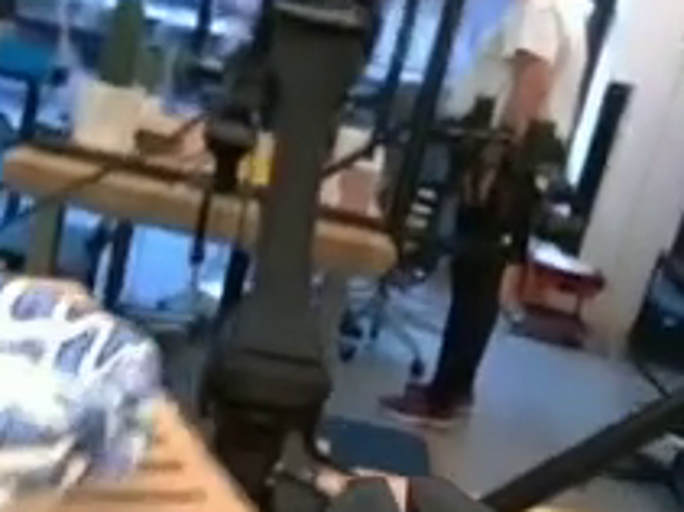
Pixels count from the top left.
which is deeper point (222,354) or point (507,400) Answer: Point (507,400).
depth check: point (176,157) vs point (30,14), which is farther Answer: Point (30,14).
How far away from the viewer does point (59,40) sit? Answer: Around 4.77 m.
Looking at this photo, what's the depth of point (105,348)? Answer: Around 0.42 m.
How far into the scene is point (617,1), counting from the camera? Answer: Around 5.23 m.
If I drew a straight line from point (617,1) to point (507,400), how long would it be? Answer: Around 2.20 m.
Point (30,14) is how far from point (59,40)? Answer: Around 0.20 m.
